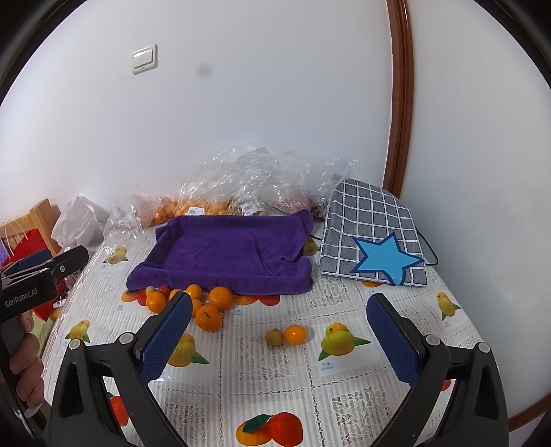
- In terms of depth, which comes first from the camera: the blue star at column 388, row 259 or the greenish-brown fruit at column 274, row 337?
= greenish-brown fruit
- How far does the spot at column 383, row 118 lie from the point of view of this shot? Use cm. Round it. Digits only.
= 57
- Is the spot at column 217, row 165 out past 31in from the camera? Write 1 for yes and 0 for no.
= 0
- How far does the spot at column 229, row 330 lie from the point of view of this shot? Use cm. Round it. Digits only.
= 31
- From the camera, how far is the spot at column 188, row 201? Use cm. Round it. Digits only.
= 58
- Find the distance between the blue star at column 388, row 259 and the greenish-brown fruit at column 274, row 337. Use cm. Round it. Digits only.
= 28
